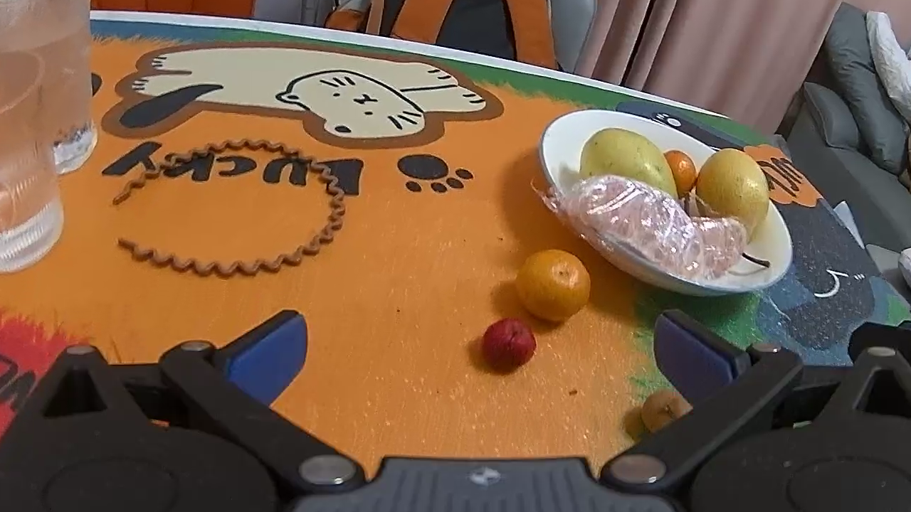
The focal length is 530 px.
the red berry, width

2.9 centimeters

Depth to the red berry, please.

24.7 centimeters

I'd like the distance from the camera to the mandarin.

27.0 centimeters

